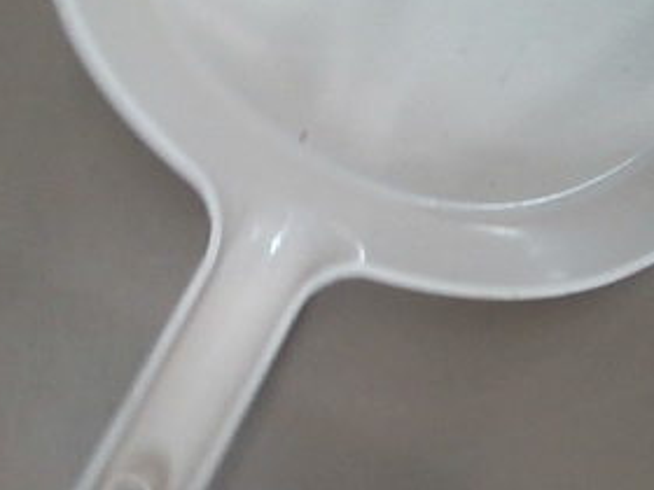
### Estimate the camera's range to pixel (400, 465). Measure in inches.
12.7 inches, roughly.

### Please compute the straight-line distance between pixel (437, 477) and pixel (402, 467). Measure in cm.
Just about 1.3 centimetres.

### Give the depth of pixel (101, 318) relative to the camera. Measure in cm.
About 31.6 centimetres.

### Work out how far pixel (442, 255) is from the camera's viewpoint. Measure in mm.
I'd estimate 291 millimetres.

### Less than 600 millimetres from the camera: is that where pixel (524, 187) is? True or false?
True.

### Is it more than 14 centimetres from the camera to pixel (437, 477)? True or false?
True.

